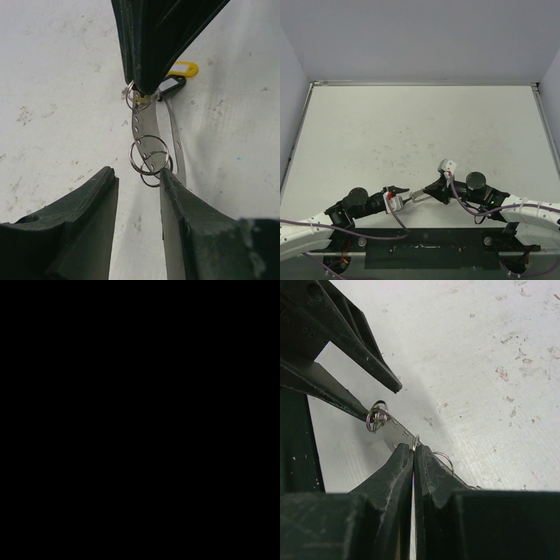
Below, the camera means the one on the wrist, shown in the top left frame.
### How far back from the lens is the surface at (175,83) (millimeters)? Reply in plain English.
In camera coordinates, the surface at (175,83) has a depth of 284 millimeters.

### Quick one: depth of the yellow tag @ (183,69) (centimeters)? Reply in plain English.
In this image, the depth of the yellow tag @ (183,69) is roughly 29.1 centimeters.

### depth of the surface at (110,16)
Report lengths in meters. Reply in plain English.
The camera sees the surface at (110,16) at a depth of 0.405 meters.

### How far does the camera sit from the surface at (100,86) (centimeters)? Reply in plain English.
The z-distance from the camera to the surface at (100,86) is 33.4 centimeters.

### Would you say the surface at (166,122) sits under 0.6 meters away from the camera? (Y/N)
Y

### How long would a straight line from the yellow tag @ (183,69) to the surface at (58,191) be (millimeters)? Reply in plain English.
The yellow tag @ (183,69) and the surface at (58,191) sit about 196 millimeters from each other.

